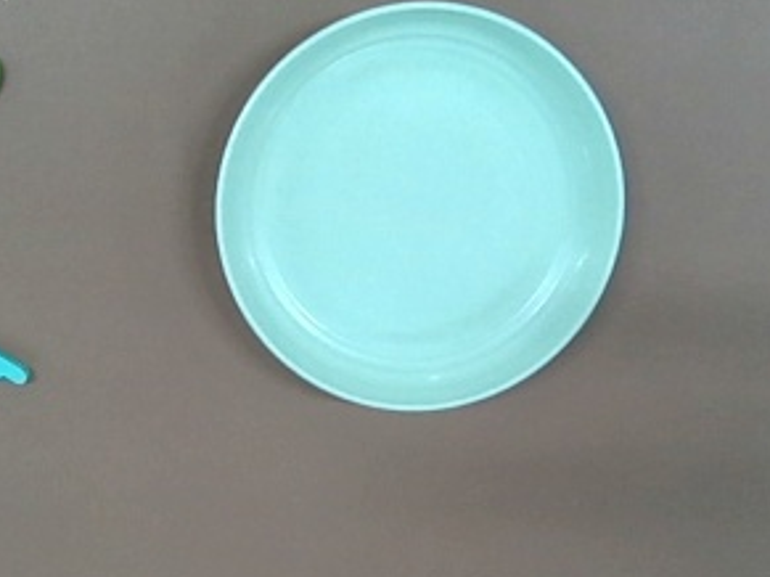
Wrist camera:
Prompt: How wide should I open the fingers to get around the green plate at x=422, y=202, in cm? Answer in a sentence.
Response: The green plate at x=422, y=202 measures 19.9 centimeters across.

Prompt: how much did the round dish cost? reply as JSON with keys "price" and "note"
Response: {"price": null, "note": "can't tell the price from a photo"}

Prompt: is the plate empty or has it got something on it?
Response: Empty

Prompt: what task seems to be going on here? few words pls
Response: Unclear, maybe tabletop pick-and-place

